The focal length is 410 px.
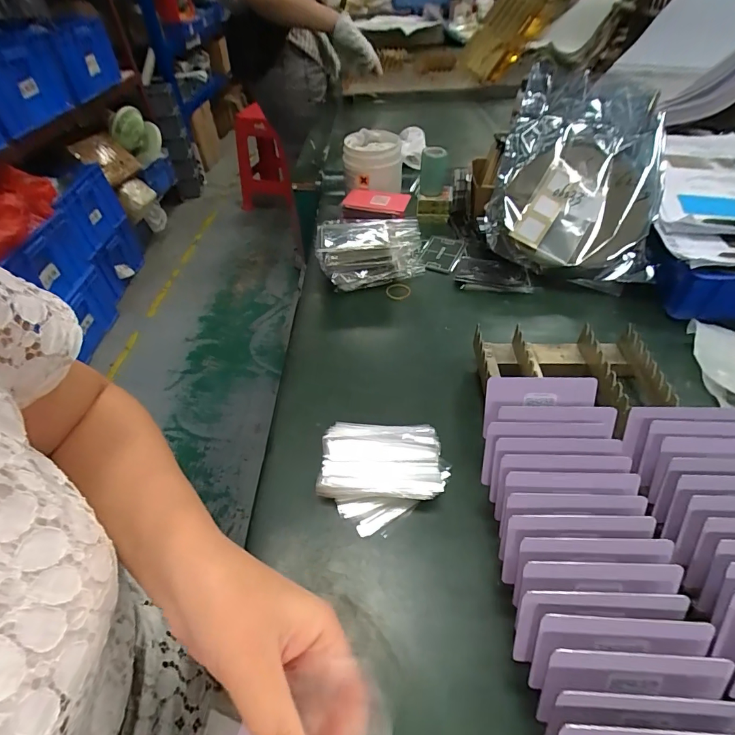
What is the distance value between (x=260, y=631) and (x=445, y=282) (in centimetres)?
46.7

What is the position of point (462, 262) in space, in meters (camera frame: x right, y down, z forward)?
(0.135, -0.149, 0.583)

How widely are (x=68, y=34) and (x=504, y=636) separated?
2.15 meters

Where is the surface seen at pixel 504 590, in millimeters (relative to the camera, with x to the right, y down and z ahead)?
(100, 162, 298)

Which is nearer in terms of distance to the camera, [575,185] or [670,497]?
[670,497]

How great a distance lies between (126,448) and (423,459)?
0.23 m

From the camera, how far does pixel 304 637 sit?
0.20 metres

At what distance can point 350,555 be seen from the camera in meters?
0.32

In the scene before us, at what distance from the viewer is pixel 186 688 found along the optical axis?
0.33m

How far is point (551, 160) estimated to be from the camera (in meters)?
0.53

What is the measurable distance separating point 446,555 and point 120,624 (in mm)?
232

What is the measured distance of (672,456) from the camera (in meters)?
0.28

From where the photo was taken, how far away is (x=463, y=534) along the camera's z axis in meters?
0.33

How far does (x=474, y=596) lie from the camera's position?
296mm

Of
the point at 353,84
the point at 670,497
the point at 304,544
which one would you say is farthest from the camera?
the point at 353,84

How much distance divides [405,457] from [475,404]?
0.11 m

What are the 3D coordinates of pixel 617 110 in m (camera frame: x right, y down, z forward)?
(0.327, -0.336, 0.536)

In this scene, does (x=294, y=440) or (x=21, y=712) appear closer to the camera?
(x=21, y=712)

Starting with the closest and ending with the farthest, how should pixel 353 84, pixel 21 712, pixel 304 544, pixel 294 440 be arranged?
1. pixel 21 712
2. pixel 304 544
3. pixel 294 440
4. pixel 353 84

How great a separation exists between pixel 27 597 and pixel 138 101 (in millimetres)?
2630

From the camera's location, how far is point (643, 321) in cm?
49.8

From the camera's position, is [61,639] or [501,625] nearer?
[61,639]

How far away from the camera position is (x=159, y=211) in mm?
2097
